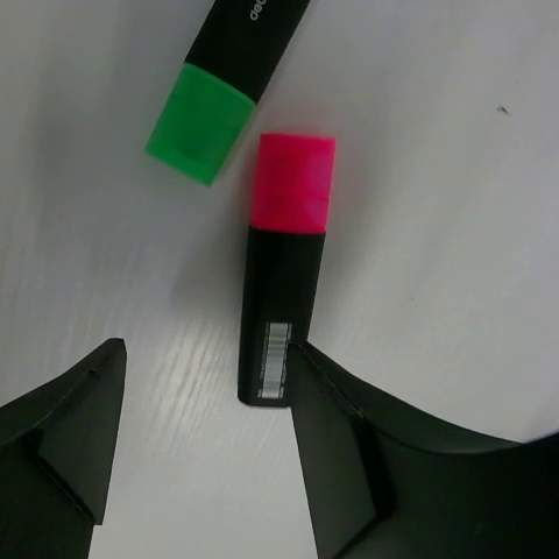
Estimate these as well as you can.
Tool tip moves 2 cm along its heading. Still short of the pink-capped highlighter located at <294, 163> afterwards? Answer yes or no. yes
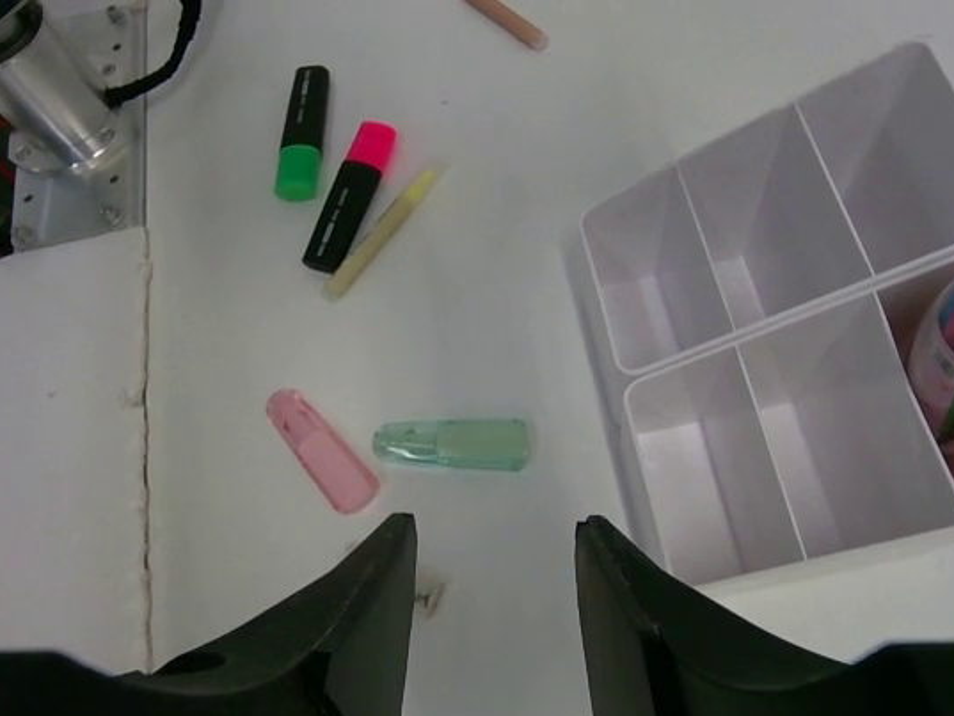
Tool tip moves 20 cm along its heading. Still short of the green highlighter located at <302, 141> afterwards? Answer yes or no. yes
